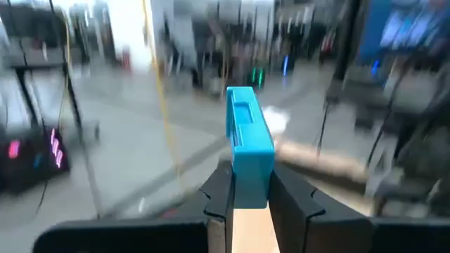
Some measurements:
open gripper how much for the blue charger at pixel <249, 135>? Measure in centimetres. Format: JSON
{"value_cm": 1.7}
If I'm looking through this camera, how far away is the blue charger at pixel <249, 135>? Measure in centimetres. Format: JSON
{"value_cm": 9.7}
